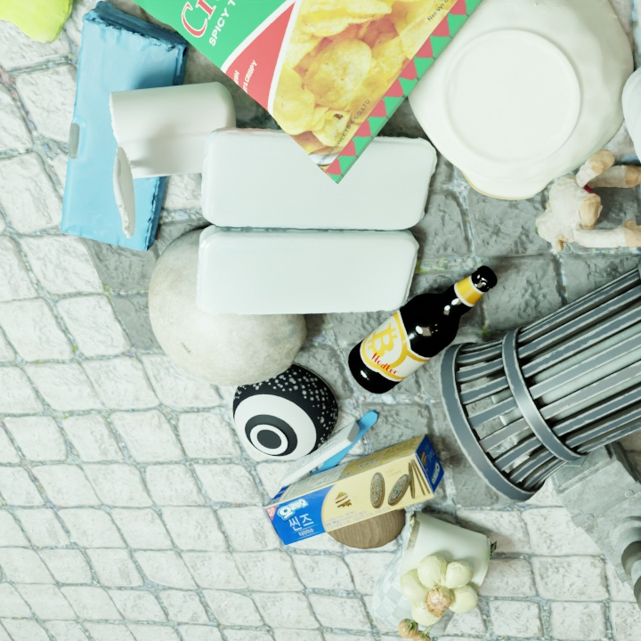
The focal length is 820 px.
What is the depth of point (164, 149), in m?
0.648
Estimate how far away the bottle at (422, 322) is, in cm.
81.0
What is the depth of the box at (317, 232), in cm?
74.0
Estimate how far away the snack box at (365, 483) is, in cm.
94.4
